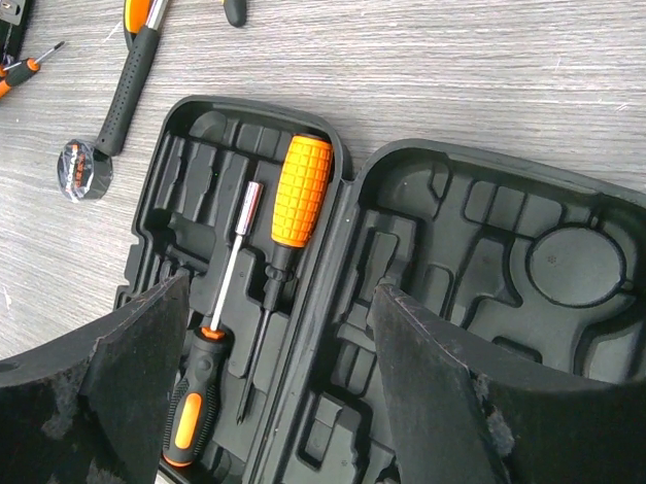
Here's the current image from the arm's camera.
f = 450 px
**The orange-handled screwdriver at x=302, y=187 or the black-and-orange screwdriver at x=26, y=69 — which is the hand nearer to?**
the orange-handled screwdriver

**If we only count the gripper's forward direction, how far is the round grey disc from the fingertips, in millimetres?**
~35 mm

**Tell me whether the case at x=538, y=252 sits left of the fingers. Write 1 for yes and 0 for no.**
0

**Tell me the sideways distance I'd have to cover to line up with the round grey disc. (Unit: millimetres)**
right by 129 mm

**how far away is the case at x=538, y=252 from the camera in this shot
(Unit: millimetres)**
~202 mm

